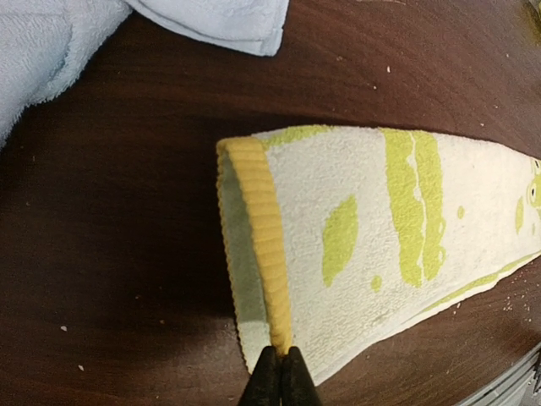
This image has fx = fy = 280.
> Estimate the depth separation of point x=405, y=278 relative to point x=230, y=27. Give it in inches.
Something like 2.0 inches.
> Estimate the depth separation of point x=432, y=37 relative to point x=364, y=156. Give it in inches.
Something like 1.3 inches.
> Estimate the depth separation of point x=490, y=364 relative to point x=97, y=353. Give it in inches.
Something like 5.2 inches.
